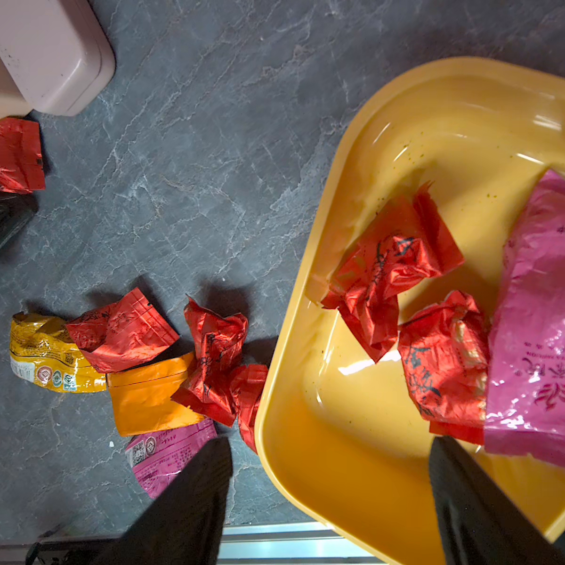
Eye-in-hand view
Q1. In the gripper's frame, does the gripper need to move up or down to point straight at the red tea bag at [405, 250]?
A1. Up.

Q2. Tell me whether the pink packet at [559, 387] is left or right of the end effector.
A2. Right.

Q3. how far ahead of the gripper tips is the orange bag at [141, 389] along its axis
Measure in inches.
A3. 5.7 inches.

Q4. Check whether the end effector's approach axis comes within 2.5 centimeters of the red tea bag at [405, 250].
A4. No.

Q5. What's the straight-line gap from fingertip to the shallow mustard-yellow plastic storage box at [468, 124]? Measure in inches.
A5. 6.7 inches.

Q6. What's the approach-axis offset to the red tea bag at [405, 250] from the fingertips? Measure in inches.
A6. 3.5 inches.

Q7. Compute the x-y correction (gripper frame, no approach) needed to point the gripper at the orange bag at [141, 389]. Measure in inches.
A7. Left by 6.5 inches, down by 4.6 inches.

